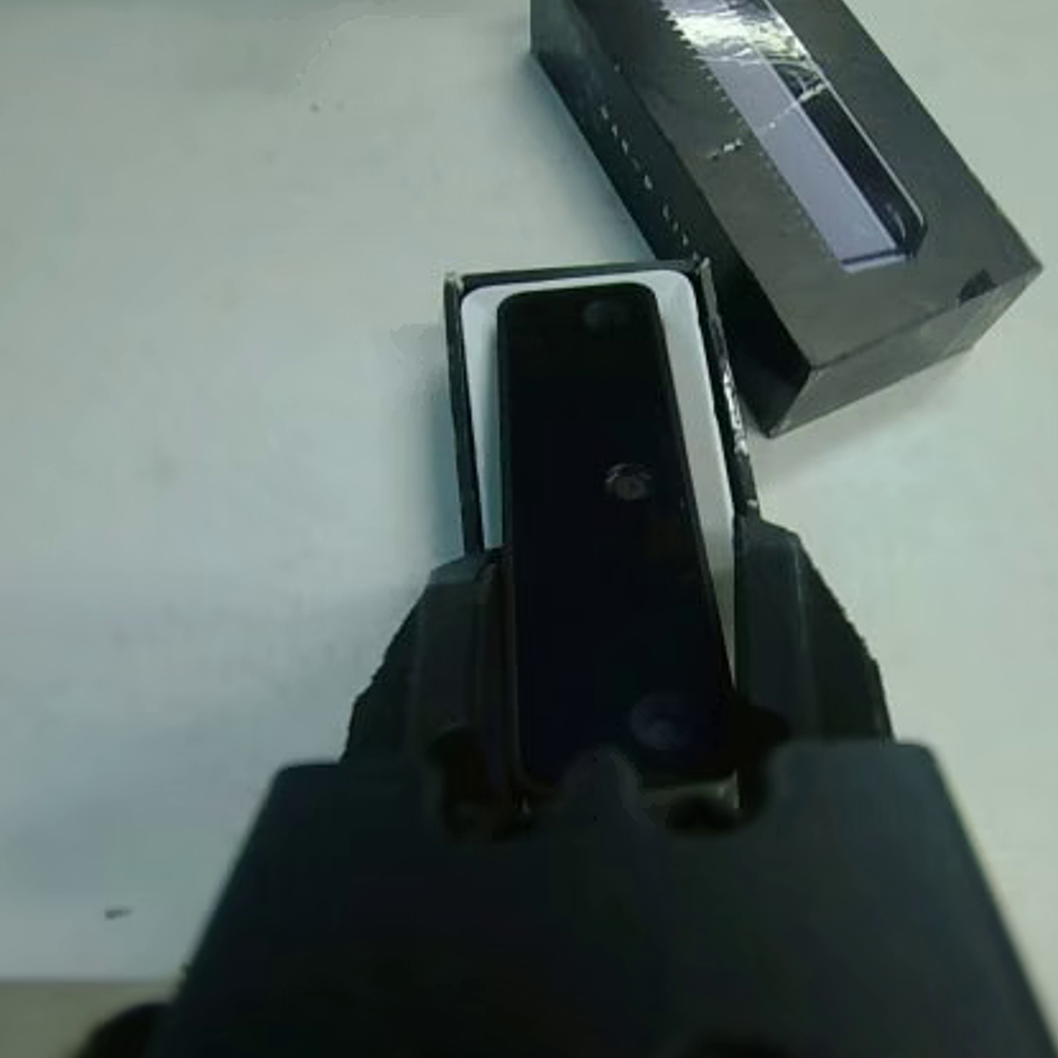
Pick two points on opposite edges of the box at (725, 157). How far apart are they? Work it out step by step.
Physical size ≈ 5.6 cm
Opposite edges: (632, 215), (886, 59)
Apparent size = √((886 − 632)² + (215 − 59)²) = 298 px
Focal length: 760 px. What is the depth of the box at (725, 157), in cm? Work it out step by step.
Depth = focal length × physical size ÷ apparent size = 760 × 5.6 ÷ 298 = 14.3 cm
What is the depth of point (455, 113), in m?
0.166
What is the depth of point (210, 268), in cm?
15.1
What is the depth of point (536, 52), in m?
0.171
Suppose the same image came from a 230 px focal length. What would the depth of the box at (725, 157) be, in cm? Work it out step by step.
Depth = focal length × physical size ÷ apparent size = 230 × 5.6 ÷ 298 = 4.3 cm
